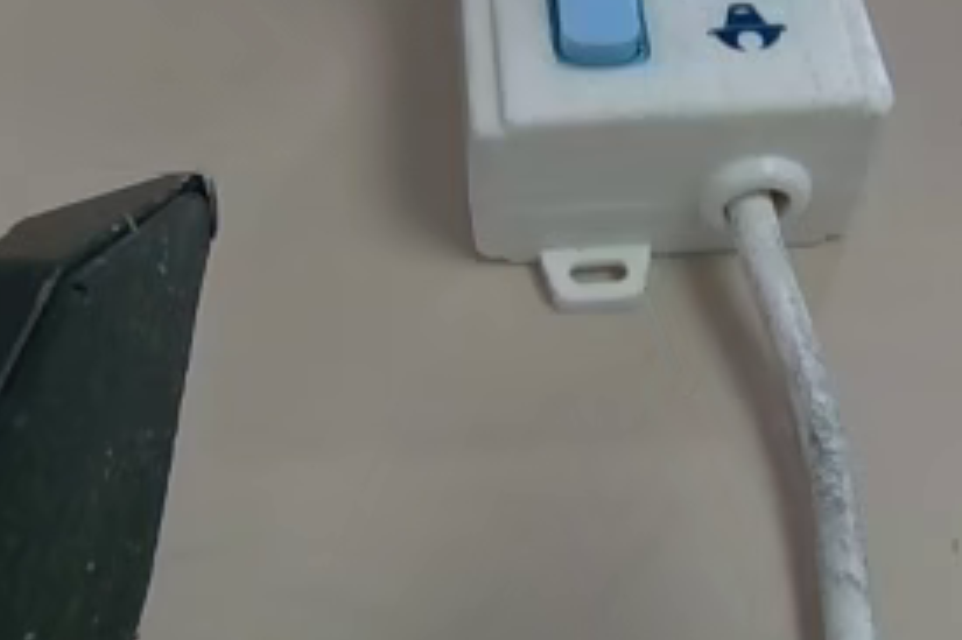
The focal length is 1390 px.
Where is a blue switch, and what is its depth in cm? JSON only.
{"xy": [596, 22], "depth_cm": 18.4}
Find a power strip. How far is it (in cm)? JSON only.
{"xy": [666, 47], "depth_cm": 18.6}
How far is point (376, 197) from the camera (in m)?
0.213
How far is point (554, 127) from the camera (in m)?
0.180
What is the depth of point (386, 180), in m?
0.215
